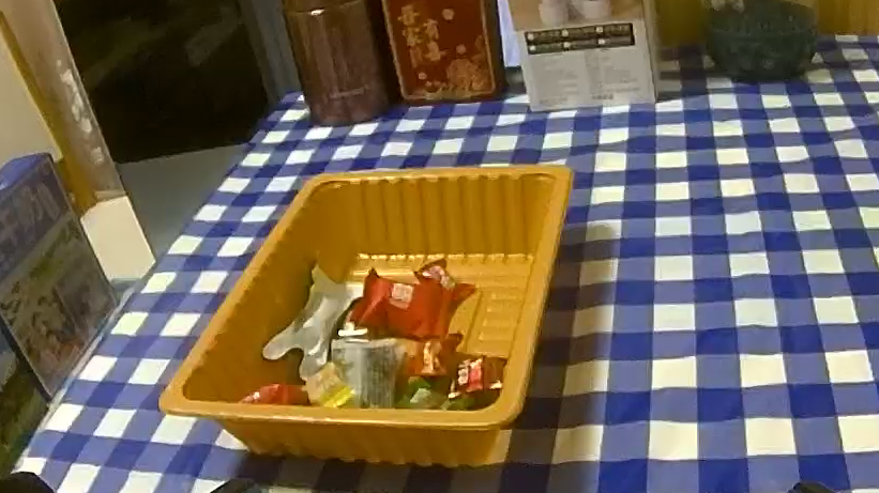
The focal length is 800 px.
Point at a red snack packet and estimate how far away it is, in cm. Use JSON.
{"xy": [415, 306], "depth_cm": 55.4}
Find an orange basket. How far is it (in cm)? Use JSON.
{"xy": [493, 219], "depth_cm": 62.3}
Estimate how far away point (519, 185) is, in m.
0.608
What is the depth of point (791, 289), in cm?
53.9
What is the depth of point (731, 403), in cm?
46.4
